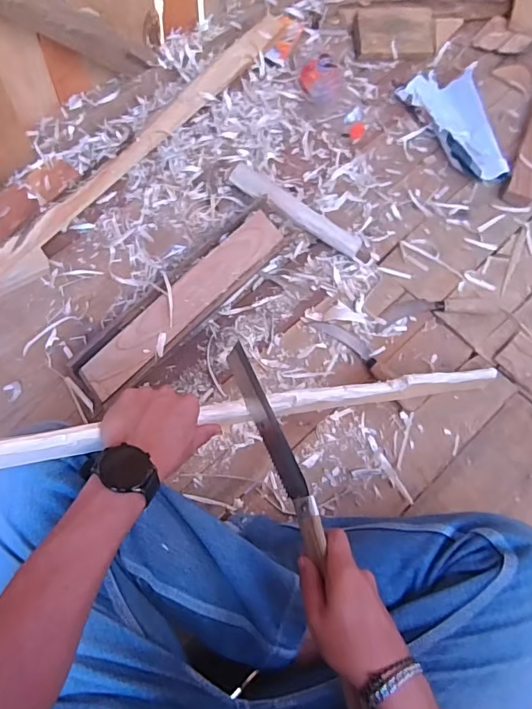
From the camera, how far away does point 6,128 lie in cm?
77.0

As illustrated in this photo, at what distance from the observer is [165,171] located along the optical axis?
34.64 inches

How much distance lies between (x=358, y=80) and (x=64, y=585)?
103.5 centimetres

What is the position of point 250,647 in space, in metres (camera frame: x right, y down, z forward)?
(-0.019, 0.324, 0.517)

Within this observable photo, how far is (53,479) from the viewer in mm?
432

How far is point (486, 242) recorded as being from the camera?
923 mm

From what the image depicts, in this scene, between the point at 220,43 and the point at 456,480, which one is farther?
the point at 220,43

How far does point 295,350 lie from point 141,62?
603mm

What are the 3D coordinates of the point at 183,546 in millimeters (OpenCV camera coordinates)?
(-88, 200, 487)

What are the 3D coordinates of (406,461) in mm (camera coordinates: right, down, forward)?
(204, 163, 752)

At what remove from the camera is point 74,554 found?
13.72 inches

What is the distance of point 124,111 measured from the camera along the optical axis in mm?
909

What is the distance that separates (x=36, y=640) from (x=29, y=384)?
470mm

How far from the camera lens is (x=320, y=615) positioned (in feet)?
1.303

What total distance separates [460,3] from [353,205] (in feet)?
1.796

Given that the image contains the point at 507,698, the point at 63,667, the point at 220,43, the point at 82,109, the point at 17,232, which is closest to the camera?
the point at 63,667

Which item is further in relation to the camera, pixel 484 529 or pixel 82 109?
pixel 82 109

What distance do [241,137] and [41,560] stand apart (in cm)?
82.5

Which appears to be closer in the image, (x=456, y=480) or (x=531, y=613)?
(x=531, y=613)

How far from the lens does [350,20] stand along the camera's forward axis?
1.064 metres

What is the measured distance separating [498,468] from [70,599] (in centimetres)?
64.9

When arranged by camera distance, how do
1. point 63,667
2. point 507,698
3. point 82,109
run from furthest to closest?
point 82,109 → point 507,698 → point 63,667

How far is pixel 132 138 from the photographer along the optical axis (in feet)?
2.818
